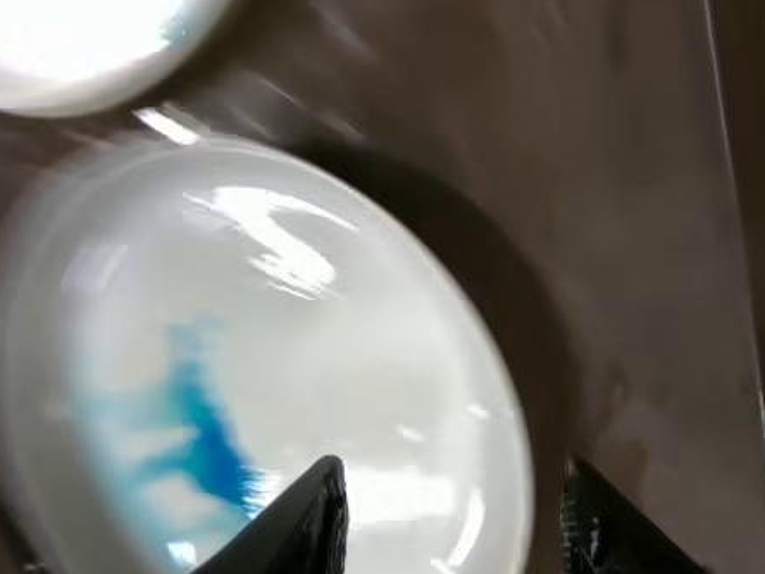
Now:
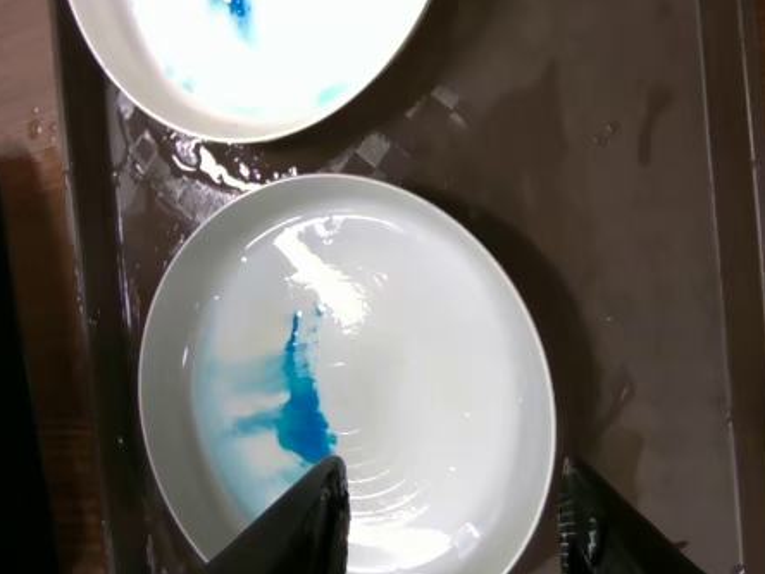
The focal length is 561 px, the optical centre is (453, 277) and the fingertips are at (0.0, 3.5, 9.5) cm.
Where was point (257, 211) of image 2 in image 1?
[102, 195]
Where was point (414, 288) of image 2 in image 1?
[327, 281]
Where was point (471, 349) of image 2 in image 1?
[410, 354]
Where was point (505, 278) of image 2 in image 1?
[442, 270]
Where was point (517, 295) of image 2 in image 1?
[459, 290]
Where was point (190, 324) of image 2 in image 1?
[56, 354]
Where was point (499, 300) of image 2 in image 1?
[437, 294]
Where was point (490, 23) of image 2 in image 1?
out of view
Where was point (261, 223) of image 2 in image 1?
[113, 210]
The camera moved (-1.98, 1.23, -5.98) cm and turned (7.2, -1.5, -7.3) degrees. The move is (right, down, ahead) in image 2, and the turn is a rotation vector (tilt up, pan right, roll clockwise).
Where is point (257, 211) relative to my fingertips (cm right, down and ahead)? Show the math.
Match in image 1: (102, 195)
Lens distortion: small
With the camera's turn undone = (102, 195) rotated by (-7.2, 1.5, 7.3) degrees = (135, 225)
Parallax in x = 135 - 257 = -122 px
Pixels from centre = 135 - 453 = -318 px
Depth = (focal length · move right - pixels from centre · move ahead) / parallax = (561 · (-1.98) - (-318) · (-5.98)) / (-122) = (-1110.78 - 1901.64) / (-122) = -3012.42 / (-122) = 24.7 cm
Right of the camera = (x - centre x) · depth / focal length = (257 - 453) · 24.7 / 561 = -8.6 cm
Down from the camera = (y - centre y) · depth / focal length = (211 - 277) · 24.7 / 561 = -2.9 cm
From the fingertips = (right, down, depth) - fingertips = (-8.6, -2.9, 24.7) - (0.0, 3.5, 9.5) = (-8.6, -6.4, 15.2) cm
Would the fingertips close on that exact spot? no
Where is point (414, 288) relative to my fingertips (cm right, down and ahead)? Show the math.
Match in image 1: (327, 281)
Lens distortion: small
With the camera's turn undone = (327, 281) rotated by (-7.2, 1.5, 7.3) degrees = (338, 336)
Parallax in x = 338 - 414 = -76 px
Pixels from centre = 338 - 453 = -115 px
Depth = (focal length · move right - pixels from centre · move ahead) / parallax = (561 · (-1.98) - (-115) · (-5.98)) / (-76) = (-1110.78 - 687.7) / (-76) = -1798.48 / (-76) = 23.7 cm
Right of the camera = (x - centre x) · depth / focal length = (414 - 453) · 23.7 / 561 = -1.6 cm
Down from the camera = (y - centre y) · depth / focal length = (288 - 277) · 23.7 / 561 = 0.5 cm
From the fingertips = (right, down, depth) - fingertips = (-1.6, 0.5, 23.7) - (0.0, 3.5, 9.5) = (-1.6, -3.0, 14.2) cm
Would the fingertips close on that exact spot? no
